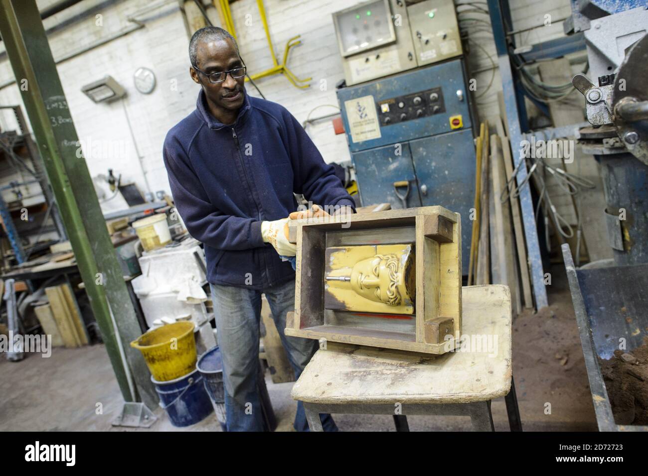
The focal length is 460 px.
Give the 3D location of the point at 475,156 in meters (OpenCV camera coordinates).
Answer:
(1.01, -0.54, 3.05)

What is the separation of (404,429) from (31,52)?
8.48 ft

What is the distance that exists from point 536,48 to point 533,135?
0.61 m

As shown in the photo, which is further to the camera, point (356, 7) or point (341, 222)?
point (356, 7)

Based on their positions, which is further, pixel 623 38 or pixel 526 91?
pixel 526 91

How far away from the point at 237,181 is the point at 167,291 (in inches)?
73.9

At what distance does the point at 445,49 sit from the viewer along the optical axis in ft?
9.64

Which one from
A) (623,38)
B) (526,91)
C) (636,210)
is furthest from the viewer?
(526,91)

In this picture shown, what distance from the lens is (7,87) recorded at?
5523 mm

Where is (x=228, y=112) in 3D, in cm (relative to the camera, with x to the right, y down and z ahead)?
(-36, -47, 171)

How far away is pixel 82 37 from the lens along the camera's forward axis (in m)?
4.79

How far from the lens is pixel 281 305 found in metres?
1.83

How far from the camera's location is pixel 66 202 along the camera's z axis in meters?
2.52

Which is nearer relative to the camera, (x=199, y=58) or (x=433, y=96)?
(x=199, y=58)

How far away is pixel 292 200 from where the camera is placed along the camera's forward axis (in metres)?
1.85

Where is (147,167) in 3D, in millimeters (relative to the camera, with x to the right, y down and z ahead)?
(-1885, -752, 4895)

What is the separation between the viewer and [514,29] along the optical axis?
3303 mm

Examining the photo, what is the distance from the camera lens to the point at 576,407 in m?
2.08

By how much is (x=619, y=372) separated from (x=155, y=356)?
217cm

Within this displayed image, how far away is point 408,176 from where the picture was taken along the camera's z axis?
128 inches

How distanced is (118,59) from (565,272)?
15.0ft

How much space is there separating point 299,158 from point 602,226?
2.29 m

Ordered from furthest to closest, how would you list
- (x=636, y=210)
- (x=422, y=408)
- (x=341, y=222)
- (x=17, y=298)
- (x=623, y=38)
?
(x=17, y=298) → (x=636, y=210) → (x=623, y=38) → (x=341, y=222) → (x=422, y=408)
